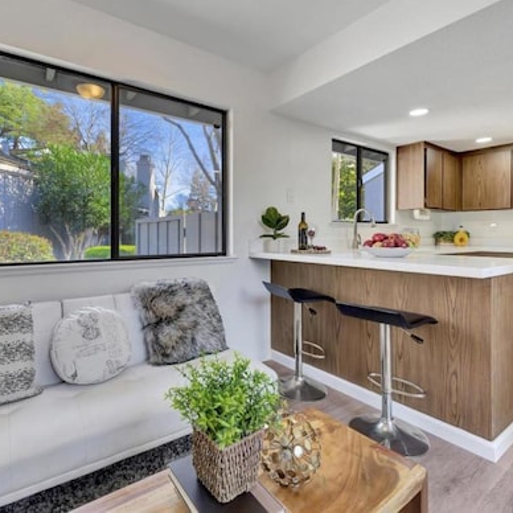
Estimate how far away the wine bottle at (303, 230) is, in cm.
297.7
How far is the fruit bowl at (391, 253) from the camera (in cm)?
222.9
